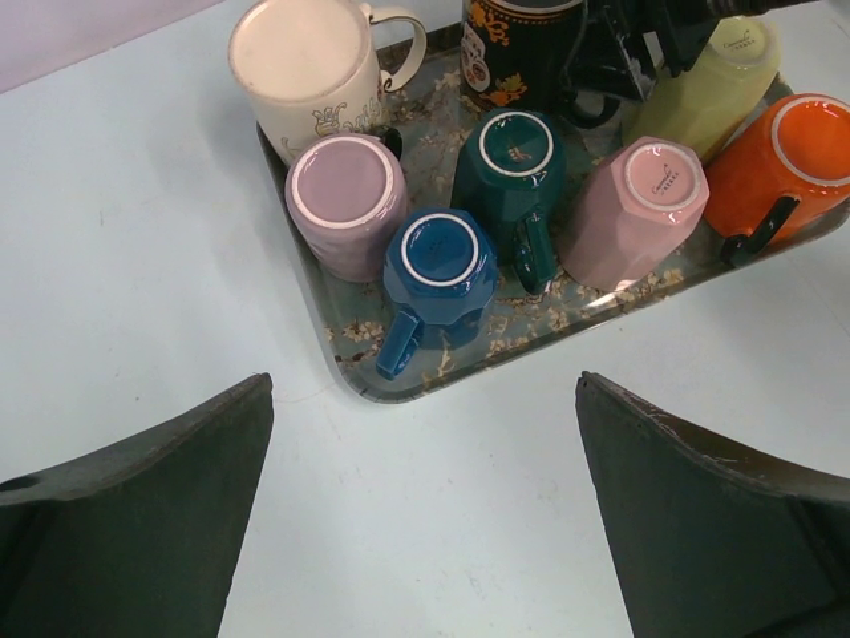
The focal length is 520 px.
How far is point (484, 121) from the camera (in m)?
0.333
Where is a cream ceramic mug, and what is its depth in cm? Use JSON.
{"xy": [308, 72], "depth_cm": 35.1}
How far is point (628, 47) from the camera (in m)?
0.314
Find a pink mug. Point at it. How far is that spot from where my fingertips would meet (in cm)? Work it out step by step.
Where the fingertips would meet: at (423, 384), depth ≈ 14.9 cm
Pink mug: at (642, 202), depth ≈ 31.7 cm
Forward = object depth - fingertip depth = 31.7 - 14.9 = 16.8 cm
Right of the fingertips ≈ 13.2 cm
Down from the fingertips ≈ -9.1 cm
Straight-line distance = sqrt(forward^2 + right^2 + down^2) = sqrt(16.8^2 + 13.2^2 + (-9.1)^2) = 23.2 cm
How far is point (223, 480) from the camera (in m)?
0.114
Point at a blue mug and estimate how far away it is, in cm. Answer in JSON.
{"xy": [441, 271], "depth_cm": 31.1}
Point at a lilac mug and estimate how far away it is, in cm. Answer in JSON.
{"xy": [347, 189], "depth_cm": 35.5}
